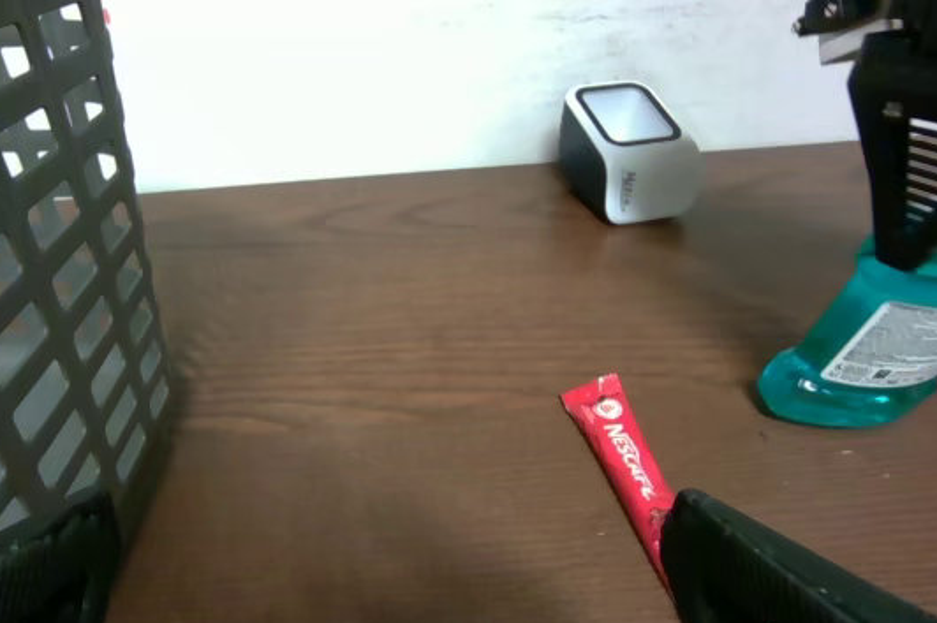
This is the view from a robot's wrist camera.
**how far forward must the claw go to be level with the small white-and-grey scanner
[A] 395 millimetres [B] 1567 millimetres [C] 787 millimetres [D] 198 millimetres**
A

**Tell me if the small white-and-grey scanner is further right than the fingers.
[A] Yes [B] No**
A

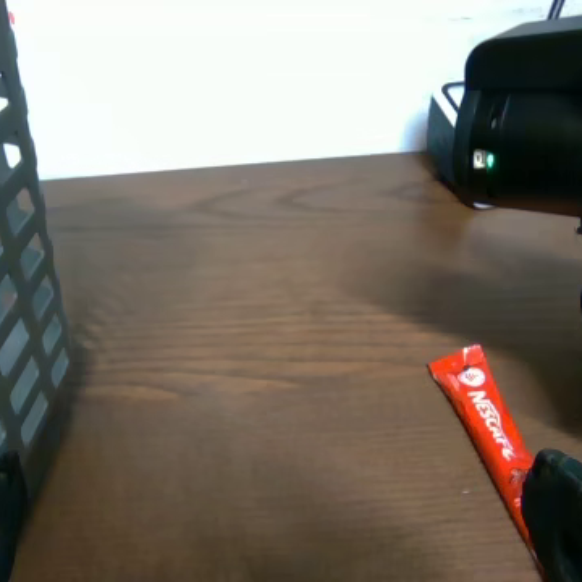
**how far forward must the claw go to be level with the red sachet
[A] 251 millimetres [B] 154 millimetres**
B

**Tell me if the red sachet is further right than the fingers.
[A] No [B] Yes**
B

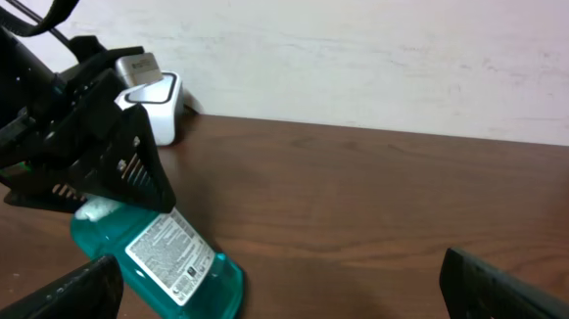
**how far forward must the claw go to be level with the bottle located at (195, 285)
[A] 94 millimetres [B] 47 millimetres [C] 187 millimetres**
A

**Tell me if the bottle located at (195, 285) is further right than the fingers.
[A] No [B] Yes**
A

